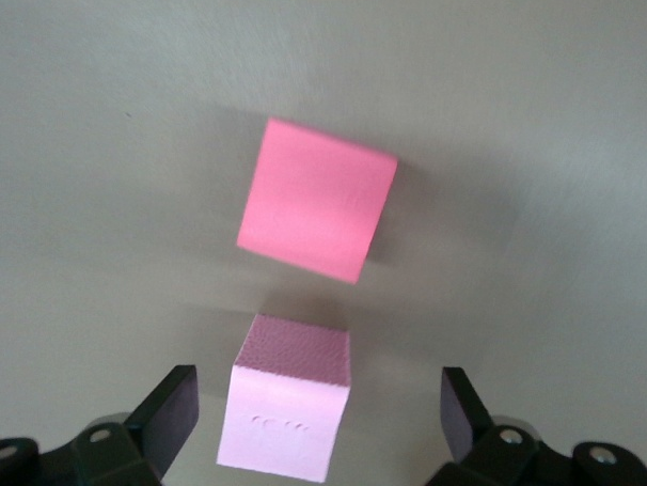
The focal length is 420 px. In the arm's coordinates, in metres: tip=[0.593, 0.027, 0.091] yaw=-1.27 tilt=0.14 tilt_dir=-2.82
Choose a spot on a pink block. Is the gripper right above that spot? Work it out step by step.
Pink block: pixel (321, 186)
Spot straight below the gripper: (328, 297)
Gap right in the picture ≈ 0.002 m
Gap up in the picture ≈ 0.077 m
Picture right, in the arm's axes = (cos(yaw), sin(yaw)) = (cos(-1.27), sin(-1.27)) = (0.296, -0.955)
Picture up, in the arm's axes = (-sin(yaw), cos(yaw)) = (0.955, 0.296)
Move = gap right × picture right + gap up × picture up = 0.002 × (0.296, -0.955) + 0.077 × (0.955, 0.296) = (0.074, 0.021) m
Target = tip + move = (0.593, 0.027) + (0.074, 0.021) = (0.667, 0.048) m
Distance to move = √(0.074² + 0.021²) = 0.077 m
Lined up (within 0.02 m)? 0.077 ≥ 0.02, so no
